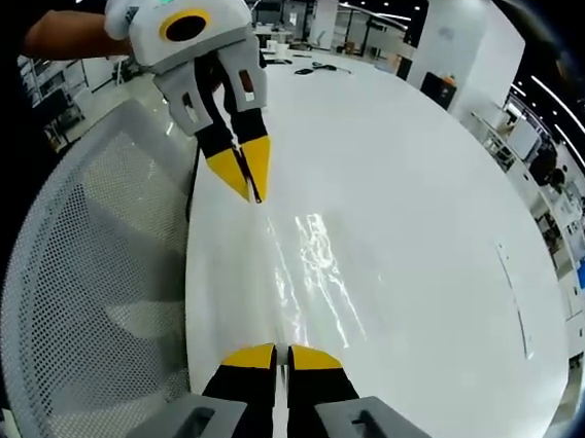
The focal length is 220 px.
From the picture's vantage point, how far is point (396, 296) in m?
0.235

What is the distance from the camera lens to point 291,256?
9.83 inches

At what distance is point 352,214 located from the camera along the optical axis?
304mm

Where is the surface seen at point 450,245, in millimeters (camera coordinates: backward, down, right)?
(-303, 37, 276)

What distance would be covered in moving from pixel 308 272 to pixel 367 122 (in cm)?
46.2

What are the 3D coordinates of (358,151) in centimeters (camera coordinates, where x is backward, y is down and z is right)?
(-41.3, -13.9, 13.5)

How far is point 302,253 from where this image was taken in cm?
25.5

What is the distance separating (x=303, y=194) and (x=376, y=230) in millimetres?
117

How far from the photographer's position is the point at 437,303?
0.235m

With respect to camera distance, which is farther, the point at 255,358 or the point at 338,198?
the point at 338,198

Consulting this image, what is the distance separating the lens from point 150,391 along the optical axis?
0.110 metres

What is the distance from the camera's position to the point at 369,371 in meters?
0.178

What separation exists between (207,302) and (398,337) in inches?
8.63

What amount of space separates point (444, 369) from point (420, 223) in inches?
9.12

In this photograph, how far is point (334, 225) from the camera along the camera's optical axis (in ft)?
0.940

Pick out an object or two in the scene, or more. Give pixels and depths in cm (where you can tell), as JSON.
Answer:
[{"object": "mesh chair", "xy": [104, 285]}, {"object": "white pillar", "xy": [465, 43]}, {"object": "bag", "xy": [304, 268], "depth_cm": 24.3}, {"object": "white desk", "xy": [433, 233], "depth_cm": 31.1}]

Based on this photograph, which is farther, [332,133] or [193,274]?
[332,133]

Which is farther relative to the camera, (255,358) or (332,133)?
(332,133)
